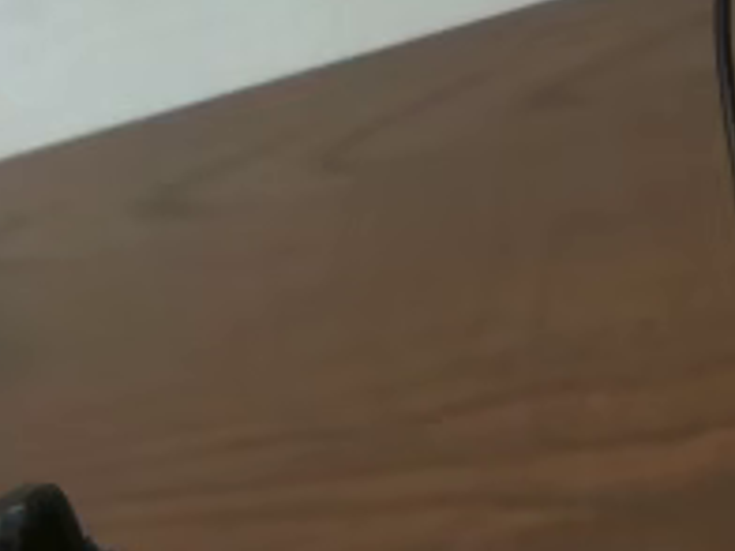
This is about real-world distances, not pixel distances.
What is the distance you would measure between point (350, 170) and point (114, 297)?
11.1cm

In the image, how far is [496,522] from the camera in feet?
1.14

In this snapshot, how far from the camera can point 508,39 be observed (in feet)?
1.96

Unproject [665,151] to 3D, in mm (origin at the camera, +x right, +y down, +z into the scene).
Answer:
(113, -46, 453)

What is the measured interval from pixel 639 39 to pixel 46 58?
0.33m

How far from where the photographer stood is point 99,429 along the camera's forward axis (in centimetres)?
48.3

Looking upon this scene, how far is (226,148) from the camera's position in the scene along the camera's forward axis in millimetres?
637

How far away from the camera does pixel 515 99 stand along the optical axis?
1.775 feet

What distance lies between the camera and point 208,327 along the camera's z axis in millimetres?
503

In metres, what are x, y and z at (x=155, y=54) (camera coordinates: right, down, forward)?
(-0.108, -0.119, 0.684)

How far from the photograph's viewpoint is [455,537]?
35.1 centimetres

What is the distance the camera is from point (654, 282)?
39.5 centimetres

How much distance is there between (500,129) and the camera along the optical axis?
0.53m

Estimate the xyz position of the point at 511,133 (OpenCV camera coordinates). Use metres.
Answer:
(0.061, -0.060, 0.518)
